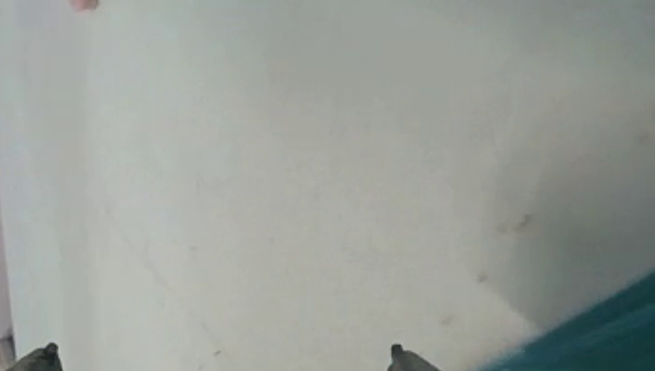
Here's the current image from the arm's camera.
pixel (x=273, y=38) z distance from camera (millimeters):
211
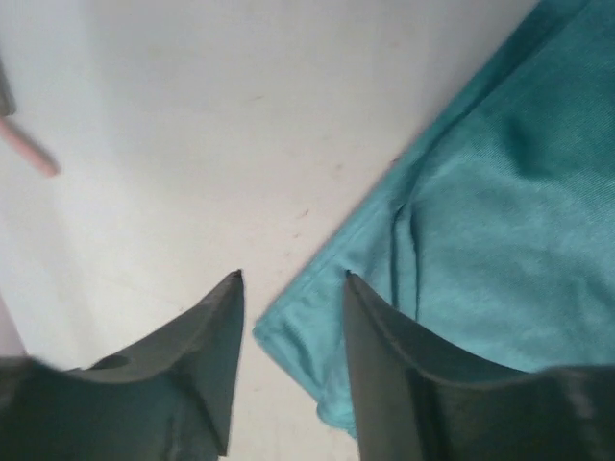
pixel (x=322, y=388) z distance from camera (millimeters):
267
